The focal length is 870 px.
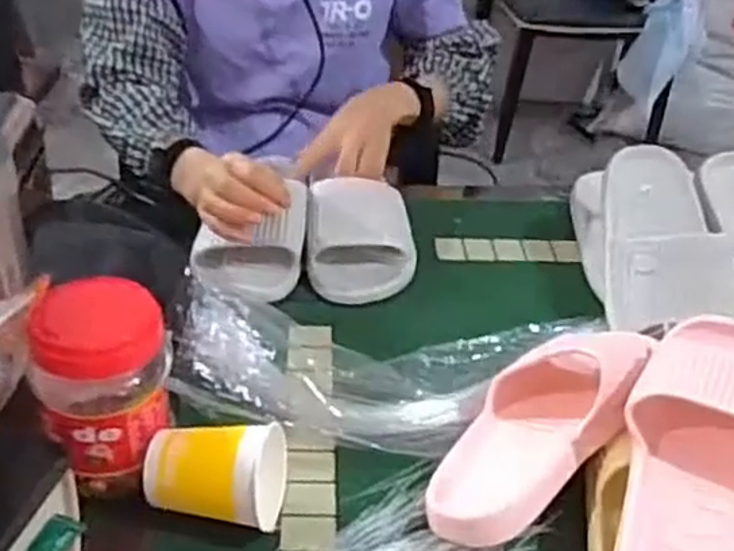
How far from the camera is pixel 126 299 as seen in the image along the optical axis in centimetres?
58.5

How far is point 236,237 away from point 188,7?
0.36m

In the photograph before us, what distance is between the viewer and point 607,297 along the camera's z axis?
795mm

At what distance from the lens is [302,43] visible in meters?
1.02

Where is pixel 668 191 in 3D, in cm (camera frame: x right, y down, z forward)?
(28.9, -8.1, 83.8)

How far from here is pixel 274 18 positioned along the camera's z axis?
1.02 metres

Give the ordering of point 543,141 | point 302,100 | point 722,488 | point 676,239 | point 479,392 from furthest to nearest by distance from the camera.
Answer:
point 543,141 → point 302,100 → point 676,239 → point 479,392 → point 722,488

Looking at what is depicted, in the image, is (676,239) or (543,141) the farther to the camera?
(543,141)

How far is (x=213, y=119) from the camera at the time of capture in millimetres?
1090

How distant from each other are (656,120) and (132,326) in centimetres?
221.5

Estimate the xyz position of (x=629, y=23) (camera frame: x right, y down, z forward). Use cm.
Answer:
(71.5, -68.6, 237.8)

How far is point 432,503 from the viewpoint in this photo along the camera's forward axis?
23.59 inches

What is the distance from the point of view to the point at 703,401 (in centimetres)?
56.3

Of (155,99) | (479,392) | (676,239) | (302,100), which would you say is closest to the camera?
(479,392)

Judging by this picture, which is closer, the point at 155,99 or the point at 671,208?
the point at 671,208

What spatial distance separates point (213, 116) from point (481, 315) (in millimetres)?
468

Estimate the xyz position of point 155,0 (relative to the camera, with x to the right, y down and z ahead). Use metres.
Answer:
(-0.243, -0.316, 1.001)

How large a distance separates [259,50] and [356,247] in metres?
0.33

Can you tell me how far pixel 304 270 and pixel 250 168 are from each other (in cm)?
12.1

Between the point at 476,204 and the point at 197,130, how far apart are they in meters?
0.37

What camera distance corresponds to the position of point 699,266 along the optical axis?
76.4 centimetres

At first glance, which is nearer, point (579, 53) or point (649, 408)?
point (649, 408)

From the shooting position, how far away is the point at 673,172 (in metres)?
0.85
